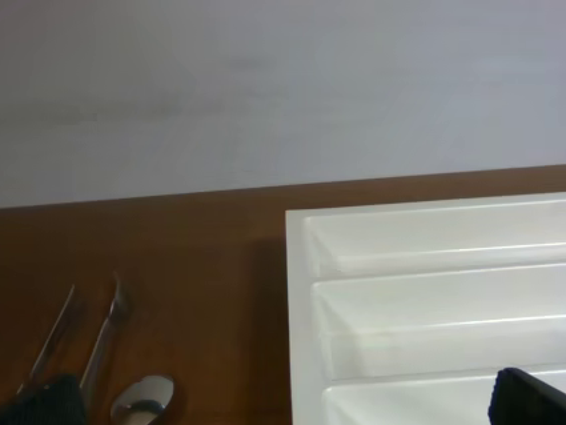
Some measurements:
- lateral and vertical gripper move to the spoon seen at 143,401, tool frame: left 4.1 inches, down 6.5 inches
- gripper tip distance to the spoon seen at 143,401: 9.7 inches
